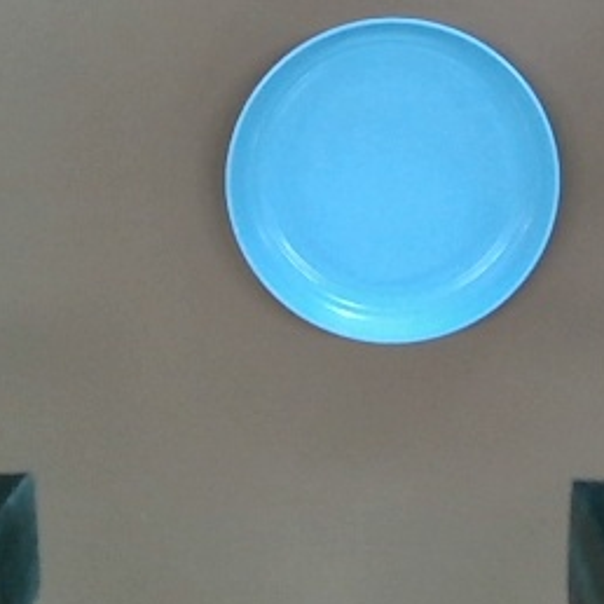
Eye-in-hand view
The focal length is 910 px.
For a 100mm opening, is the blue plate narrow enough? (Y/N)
N

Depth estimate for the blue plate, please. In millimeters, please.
554mm

